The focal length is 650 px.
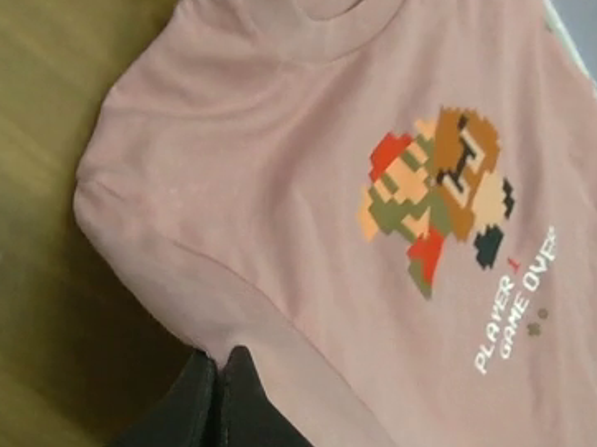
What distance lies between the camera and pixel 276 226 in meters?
0.329

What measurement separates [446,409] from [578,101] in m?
0.343

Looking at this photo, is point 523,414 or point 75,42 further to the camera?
point 523,414

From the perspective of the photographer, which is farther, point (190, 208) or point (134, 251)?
point (190, 208)

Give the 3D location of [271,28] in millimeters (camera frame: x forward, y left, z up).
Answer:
(335, 14, 98)

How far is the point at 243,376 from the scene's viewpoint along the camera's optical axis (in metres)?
0.118

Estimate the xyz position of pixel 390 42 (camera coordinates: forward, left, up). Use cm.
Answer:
(41.1, -5.5, 11.0)

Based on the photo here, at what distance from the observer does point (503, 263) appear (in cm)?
48.1

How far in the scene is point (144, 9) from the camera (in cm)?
30.4

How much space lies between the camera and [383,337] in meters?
0.375

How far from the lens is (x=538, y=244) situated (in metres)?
0.518

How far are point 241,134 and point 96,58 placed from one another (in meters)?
0.078

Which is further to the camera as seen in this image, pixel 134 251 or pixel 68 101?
pixel 68 101

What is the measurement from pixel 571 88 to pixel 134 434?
60.1 centimetres

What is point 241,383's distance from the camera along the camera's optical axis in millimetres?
114

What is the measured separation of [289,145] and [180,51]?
78 millimetres

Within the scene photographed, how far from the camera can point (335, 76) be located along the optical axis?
37.7 centimetres

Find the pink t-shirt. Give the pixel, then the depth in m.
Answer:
(279, 157), 0.342 m
